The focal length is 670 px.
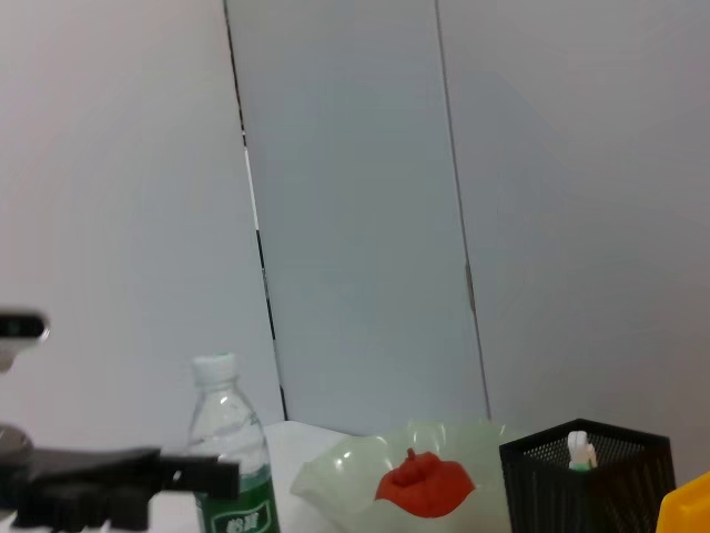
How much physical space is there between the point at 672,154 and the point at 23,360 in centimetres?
73.5

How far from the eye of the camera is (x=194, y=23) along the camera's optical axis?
931 millimetres

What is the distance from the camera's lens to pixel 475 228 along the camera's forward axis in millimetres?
657

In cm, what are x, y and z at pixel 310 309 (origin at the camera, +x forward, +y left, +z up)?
(90.8, 7.1, -5.5)

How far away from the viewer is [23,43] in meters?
0.813

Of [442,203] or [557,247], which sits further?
[442,203]

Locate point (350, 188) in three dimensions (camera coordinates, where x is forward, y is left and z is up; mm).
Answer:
(799, 15, 95)

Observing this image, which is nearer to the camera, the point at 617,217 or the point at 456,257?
the point at 617,217

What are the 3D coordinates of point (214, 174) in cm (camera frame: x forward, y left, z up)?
(94.5, 20.7, 13.1)

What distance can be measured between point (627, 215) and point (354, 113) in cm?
35.3

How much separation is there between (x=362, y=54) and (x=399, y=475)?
1.487ft

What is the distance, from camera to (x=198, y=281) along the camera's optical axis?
36.63 inches

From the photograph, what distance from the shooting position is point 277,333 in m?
0.984

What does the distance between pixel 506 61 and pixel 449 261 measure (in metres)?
0.201

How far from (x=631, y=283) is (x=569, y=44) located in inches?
7.84

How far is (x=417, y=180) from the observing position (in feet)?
2.325

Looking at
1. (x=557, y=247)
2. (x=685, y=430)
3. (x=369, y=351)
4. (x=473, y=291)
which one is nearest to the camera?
(x=685, y=430)

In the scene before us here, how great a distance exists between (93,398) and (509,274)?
552 millimetres

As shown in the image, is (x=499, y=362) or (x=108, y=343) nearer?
(x=499, y=362)

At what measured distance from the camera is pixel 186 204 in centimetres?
92.3

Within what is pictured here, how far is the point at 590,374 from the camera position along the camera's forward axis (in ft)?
1.897

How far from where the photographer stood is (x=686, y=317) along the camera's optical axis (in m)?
0.505

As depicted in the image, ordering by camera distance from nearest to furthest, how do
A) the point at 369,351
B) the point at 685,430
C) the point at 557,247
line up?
1. the point at 685,430
2. the point at 557,247
3. the point at 369,351
